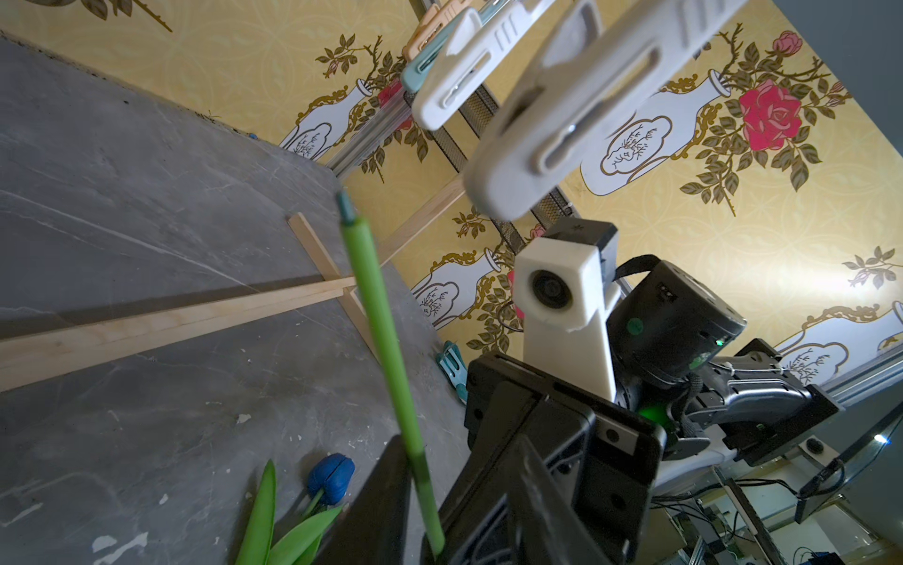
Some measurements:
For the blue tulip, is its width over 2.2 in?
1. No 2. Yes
1

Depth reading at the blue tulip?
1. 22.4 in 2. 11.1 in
2

